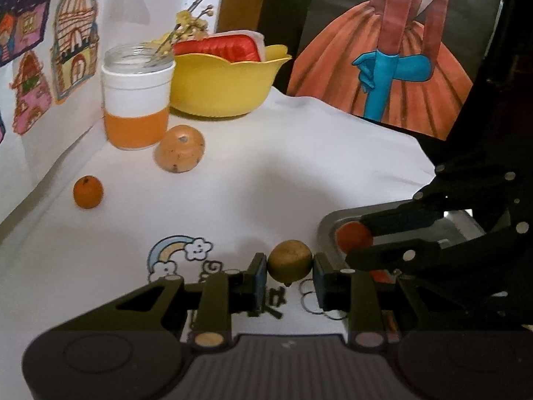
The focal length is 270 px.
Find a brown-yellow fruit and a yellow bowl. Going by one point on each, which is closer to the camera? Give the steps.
Brown-yellow fruit: pixel (291, 258), depth ~ 15.5 cm
Yellow bowl: pixel (209, 85), depth ~ 29.8 cm
Comparison: 15.5 < 29.8
Closer to the camera: brown-yellow fruit
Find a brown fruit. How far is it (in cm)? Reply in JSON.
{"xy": [181, 149], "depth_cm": 23.8}
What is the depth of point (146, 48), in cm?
24.2
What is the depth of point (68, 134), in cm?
18.7
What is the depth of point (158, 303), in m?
0.075
